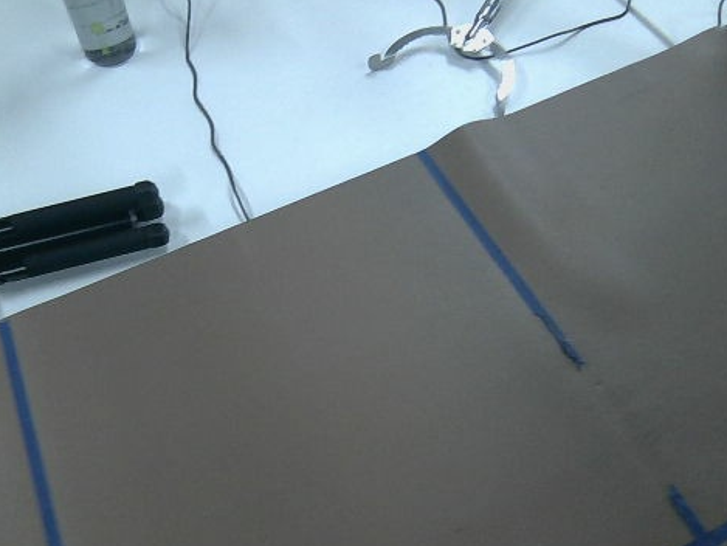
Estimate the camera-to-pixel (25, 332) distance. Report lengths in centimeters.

57.3 centimeters

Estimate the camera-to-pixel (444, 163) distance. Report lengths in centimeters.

67.3 centimeters

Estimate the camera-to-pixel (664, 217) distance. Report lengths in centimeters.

63.9 centimeters

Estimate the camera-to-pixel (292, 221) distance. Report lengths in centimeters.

63.6 centimeters

